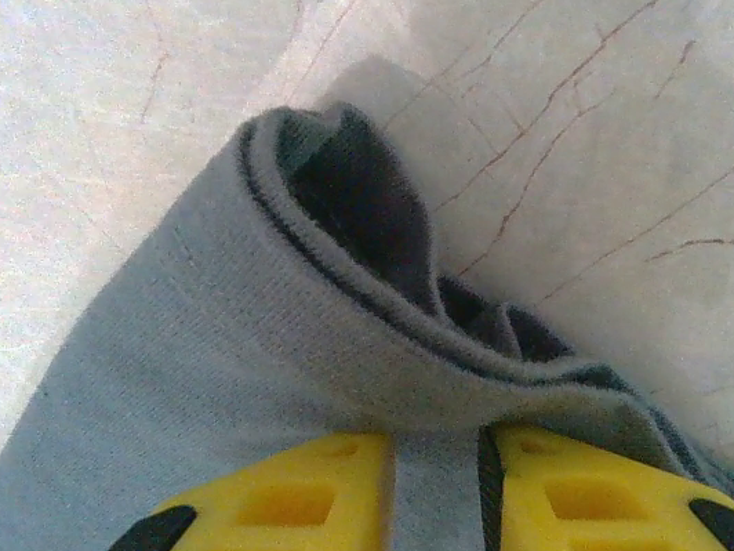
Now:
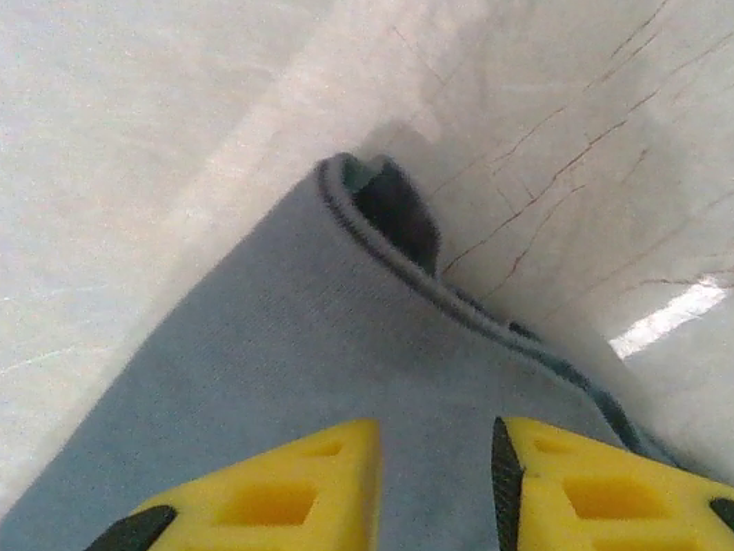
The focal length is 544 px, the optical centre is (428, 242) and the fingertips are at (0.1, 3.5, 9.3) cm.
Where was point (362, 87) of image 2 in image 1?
out of view
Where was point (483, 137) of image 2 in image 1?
[443, 40]
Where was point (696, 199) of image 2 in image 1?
out of view
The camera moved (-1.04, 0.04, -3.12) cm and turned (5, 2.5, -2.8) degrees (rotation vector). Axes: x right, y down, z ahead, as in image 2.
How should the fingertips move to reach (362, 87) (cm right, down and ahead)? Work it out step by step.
Same point in image 1: out of view, so can't triangulate
Depth by eye ≈ 10.3 cm
Right of the camera = (x − centre x) × depth ÷ focal length = (362 − 428) × 10.3 ÷ 544 = -1.2 cm
Down from the camera = (y − centre y) × depth ÷ focal length = (87 − 242) × 10.3 ÷ 544 = -2.9 cm
Offset = (right, down, depth) − fingertips = (-1.2, -2.9, 10.3) − (0.1, 3.5, 9.3) = (-1.3, -6.4, 1.0) cm
Would closing now pinch that exact spot? no
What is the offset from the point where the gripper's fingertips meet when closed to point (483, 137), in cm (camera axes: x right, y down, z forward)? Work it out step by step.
Same point in image 1: (443, 40)
Lens distortion: small
Without the rotation = (443, 40) rotated by (-5, -2.5, 2.8) degrees = (428, 93)
Disparity in x = 428 − 483 = -55 px
Pixels from centre = 428 − 428 = 0 px
Depth = (focal length × move right − pixels from centre × move ahead) ÷ disparity = (544 × (-1.04) − 0 × (-3.12)) ÷ (-55) = (-565.76 − 0) ÷ (-55) = -565.76 ÷ (-55) = 10.3 cm
Right of the camera = (x − centre x) × depth ÷ focal length = (483 − 428) × 10.3 ÷ 544 = 1.0 cm
Down from the camera = (y − centre y) × depth ÷ focal length = (137 − 242) × 10.3 ÷ 544 = -2.0 cm
Offset = (right, down, depth) − fingertips = (1.0, -2.0, 10.3) − (0.1, 3.5, 9.3) = (0.9, -5.5, 1.0) cm
Would closing now pinch that exact spot? no
